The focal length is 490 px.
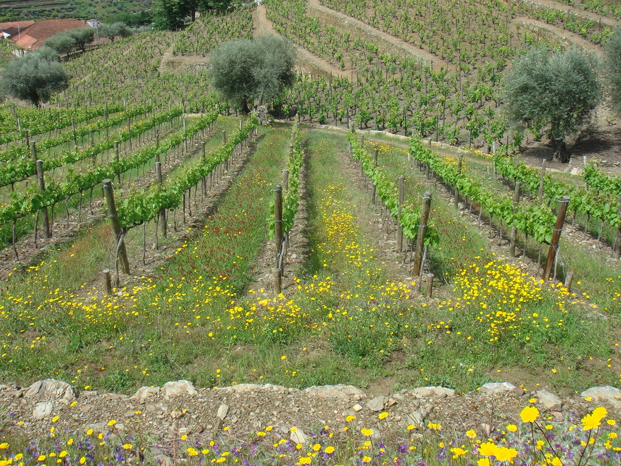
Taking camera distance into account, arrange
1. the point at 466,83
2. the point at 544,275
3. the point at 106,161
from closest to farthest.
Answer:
the point at 544,275, the point at 106,161, the point at 466,83

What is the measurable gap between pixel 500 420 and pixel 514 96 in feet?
78.2

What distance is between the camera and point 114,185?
15852mm

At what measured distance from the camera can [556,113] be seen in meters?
24.0

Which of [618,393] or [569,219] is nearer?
[618,393]

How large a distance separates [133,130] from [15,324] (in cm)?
1909

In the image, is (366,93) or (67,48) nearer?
(366,93)

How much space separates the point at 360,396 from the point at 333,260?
524 cm

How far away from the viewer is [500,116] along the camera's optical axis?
3034 centimetres

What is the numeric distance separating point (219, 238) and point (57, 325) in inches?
174

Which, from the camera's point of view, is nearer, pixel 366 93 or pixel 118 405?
pixel 118 405

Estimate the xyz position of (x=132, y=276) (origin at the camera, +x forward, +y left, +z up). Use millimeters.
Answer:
(10031, 3676, -891)

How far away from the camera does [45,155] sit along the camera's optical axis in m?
21.6

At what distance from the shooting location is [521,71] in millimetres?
25172

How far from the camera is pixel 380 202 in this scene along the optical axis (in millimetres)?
15938

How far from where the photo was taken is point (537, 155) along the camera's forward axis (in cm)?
2588

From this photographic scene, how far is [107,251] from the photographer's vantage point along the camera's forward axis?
36.4ft

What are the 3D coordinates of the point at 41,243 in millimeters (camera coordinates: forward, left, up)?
(12000, 6645, -262)

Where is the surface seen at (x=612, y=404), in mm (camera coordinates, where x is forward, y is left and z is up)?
(5348, -3325, -1886)

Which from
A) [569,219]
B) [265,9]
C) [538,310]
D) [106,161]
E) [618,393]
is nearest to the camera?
[618,393]

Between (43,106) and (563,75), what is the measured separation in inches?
1665

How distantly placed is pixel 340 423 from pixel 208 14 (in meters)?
67.0

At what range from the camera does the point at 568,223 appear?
14.5 m
